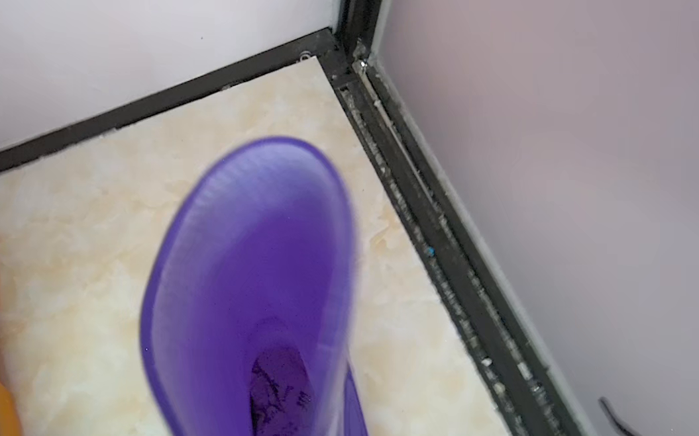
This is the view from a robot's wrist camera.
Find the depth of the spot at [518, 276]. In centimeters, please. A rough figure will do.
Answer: 41 cm from the camera.
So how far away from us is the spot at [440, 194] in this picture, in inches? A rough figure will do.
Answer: It's 18 in away.
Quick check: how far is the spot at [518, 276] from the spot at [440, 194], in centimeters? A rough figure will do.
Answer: Best guess: 9 cm.
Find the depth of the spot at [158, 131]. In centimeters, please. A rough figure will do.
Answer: 40 cm.
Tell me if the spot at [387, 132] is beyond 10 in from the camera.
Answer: yes
